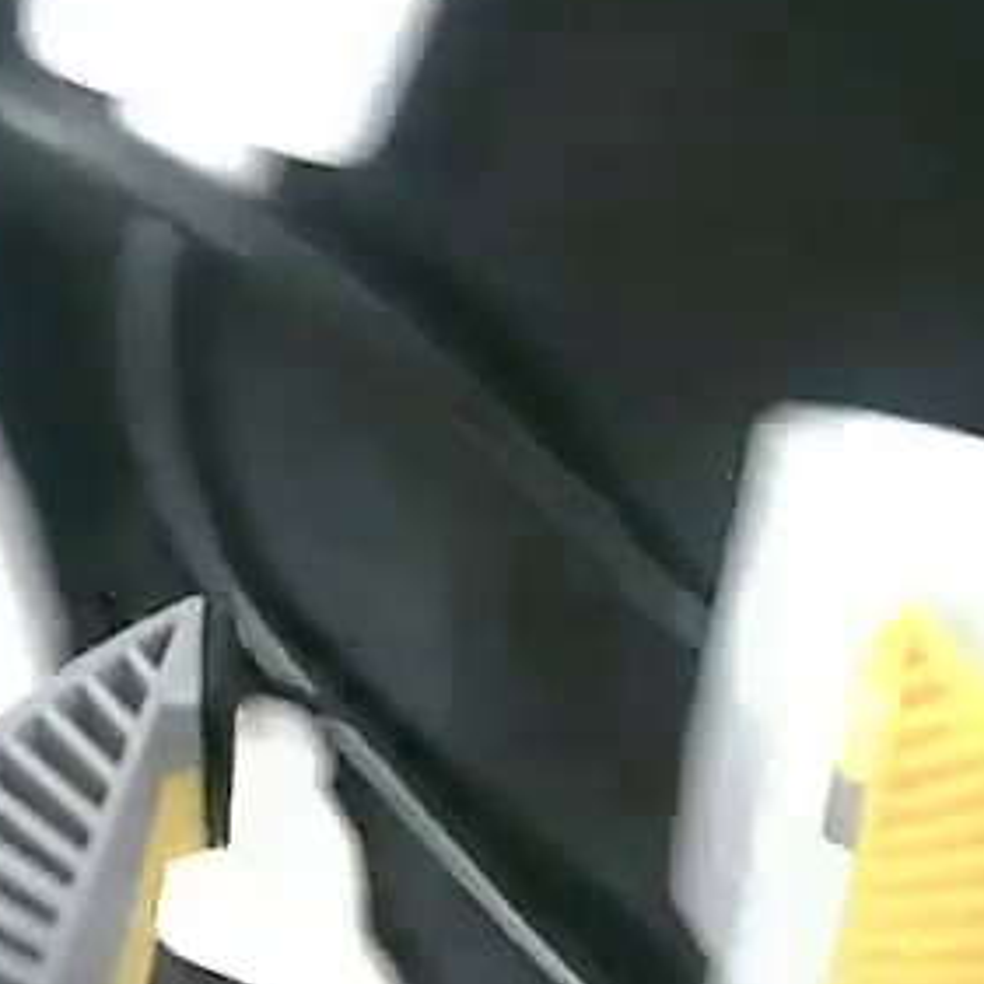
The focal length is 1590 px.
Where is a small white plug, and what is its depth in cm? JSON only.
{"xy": [264, 912], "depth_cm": 14.9}
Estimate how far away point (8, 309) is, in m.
0.142
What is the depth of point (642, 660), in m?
0.145
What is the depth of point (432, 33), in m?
0.135
